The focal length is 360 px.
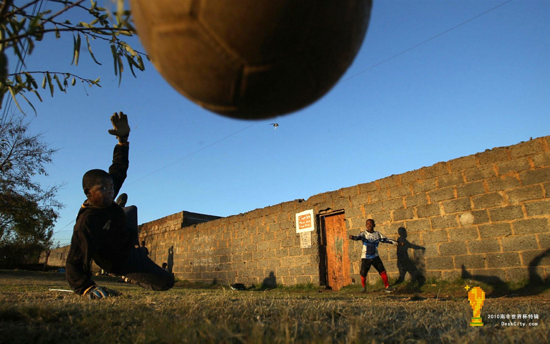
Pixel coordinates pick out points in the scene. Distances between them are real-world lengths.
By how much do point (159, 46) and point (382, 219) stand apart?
722 centimetres

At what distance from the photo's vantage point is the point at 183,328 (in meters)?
1.63

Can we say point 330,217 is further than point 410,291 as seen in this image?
Yes

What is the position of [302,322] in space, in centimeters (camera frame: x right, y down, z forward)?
(15, 83, 200)

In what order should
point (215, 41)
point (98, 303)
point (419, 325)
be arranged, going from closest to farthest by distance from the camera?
point (215, 41) → point (419, 325) → point (98, 303)

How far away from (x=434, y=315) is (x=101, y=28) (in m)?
3.17

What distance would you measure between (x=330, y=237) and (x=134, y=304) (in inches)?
279

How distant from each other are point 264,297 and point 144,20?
9.19 feet

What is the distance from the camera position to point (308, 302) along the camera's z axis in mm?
3014

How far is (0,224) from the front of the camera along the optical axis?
54.0ft

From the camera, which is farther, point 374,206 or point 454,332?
point 374,206

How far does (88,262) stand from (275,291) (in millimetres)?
6121

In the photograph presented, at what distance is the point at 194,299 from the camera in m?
2.92

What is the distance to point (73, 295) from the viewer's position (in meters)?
3.65

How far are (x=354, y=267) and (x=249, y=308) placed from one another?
21.1 feet

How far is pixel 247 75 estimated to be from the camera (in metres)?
1.52

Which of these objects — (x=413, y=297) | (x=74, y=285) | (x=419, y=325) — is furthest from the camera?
(x=413, y=297)

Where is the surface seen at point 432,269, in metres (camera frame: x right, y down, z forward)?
(3.04, 1.87, 7.03)

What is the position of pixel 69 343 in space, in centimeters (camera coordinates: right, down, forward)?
(-91, 76, 161)

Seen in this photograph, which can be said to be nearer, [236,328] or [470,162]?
[236,328]

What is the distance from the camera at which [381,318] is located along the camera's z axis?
7.45 ft

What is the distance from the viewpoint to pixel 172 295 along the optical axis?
3822 millimetres

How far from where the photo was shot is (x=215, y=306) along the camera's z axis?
8.04 ft
